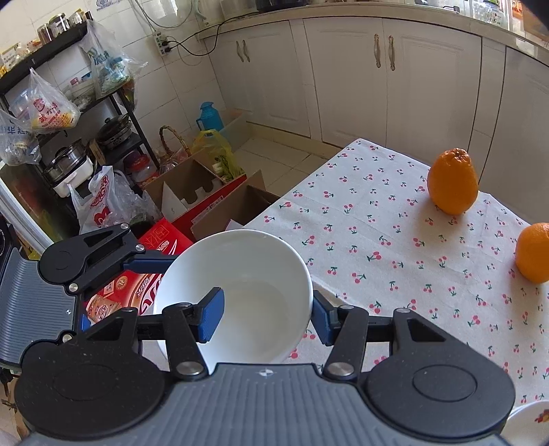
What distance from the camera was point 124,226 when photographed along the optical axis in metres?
0.192

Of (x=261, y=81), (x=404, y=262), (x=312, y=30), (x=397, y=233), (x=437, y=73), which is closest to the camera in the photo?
(x=404, y=262)

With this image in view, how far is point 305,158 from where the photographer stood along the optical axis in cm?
143.4

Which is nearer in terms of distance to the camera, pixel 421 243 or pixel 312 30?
pixel 421 243

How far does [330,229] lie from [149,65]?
158.9 centimetres

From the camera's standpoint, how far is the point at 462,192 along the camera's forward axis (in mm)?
259

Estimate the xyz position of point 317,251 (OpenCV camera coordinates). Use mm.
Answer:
(65, 20, 315)

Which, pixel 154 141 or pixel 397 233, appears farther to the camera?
pixel 154 141

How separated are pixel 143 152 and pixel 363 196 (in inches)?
56.48

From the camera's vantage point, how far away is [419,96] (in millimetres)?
730

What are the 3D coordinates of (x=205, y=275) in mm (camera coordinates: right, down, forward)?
(-42, 28, 174)

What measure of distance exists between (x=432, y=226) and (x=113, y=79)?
3.988ft

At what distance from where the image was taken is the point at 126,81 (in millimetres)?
852

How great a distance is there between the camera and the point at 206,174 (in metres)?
1.065

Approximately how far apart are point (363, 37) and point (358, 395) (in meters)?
1.094

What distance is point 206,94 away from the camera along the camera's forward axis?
1576 mm

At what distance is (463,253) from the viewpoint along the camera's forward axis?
26.1 cm

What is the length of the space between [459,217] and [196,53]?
68.34 inches

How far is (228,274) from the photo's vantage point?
0.578ft

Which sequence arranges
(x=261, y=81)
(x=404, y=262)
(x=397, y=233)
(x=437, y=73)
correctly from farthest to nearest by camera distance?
(x=261, y=81) > (x=437, y=73) > (x=397, y=233) > (x=404, y=262)

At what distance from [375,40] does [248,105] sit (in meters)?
1.023

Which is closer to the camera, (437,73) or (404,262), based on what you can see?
(404,262)

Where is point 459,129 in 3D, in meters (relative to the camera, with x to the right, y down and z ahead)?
(0.716, -0.393, 0.680)
